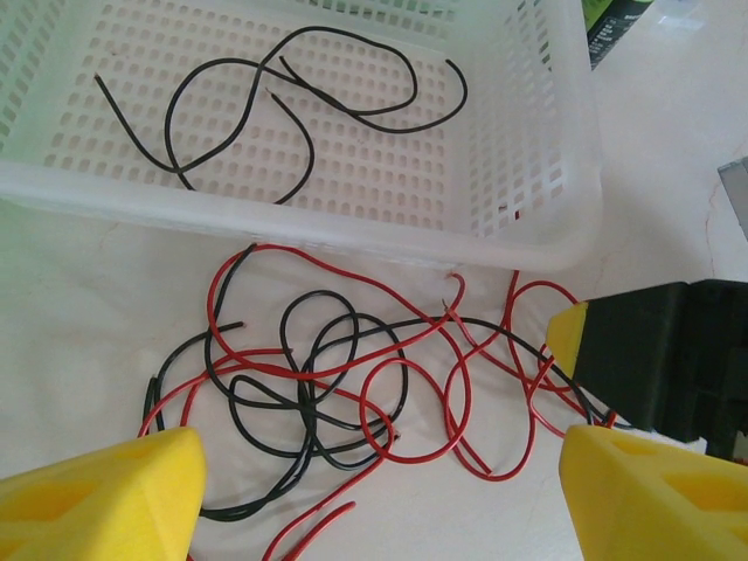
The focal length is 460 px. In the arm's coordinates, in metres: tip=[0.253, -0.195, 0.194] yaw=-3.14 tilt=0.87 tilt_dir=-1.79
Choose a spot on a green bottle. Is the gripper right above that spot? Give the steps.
Green bottle: at (609, 18)
Going straight down, the gripper lands at: (302, 464)
Error right in the image ≈ 0.210 m
Error up in the image ≈ 0.315 m
Image right, in the arm's axes = (cos(yaw), sin(yaw)) = (cos(-3.14), sin(-3.14)) = (-1.000, -0.002)
Image up, in the arm's axes = (-sin(yaw), cos(yaw)) = (0.002, -1.000)
Move = error right * image right + error up * image up = 0.210 * (-1.000, -0.002) + 0.315 * (0.002, -1.000) = (-0.209, -0.315) m
Goal = tip + move = (0.253, -0.195) + (-0.209, -0.315) = (0.044, -0.510) m
Length of the move = sqrt((-0.209)^2 + (-0.315)^2) = 0.378 m
Lined up (within 0.02 m)? 0.378 >= 0.02, so no
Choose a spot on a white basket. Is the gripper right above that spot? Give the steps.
White basket: at (492, 187)
Going straight down, the gripper lands at: (302, 464)
Error right in the image ≈ 0.108 m
Error up in the image ≈ 0.165 m
Image right, in the arm's axes = (cos(yaw), sin(yaw)) = (cos(-3.14), sin(-3.14)) = (-1.000, -0.002)
Image up, in the arm's axes = (-sin(yaw), cos(yaw)) = (0.002, -1.000)
Move = error right * image right + error up * image up = 0.108 * (-1.000, -0.002) + 0.165 * (0.002, -1.000) = (-0.108, -0.165) m
Goal = tip + move = (0.253, -0.195) + (-0.108, -0.165) = (0.145, -0.360) m
Length of the move = sqrt((-0.108)^2 + (-0.165)^2) = 0.197 m
Lined up (within 0.02 m)? 0.197 >= 0.02, so no
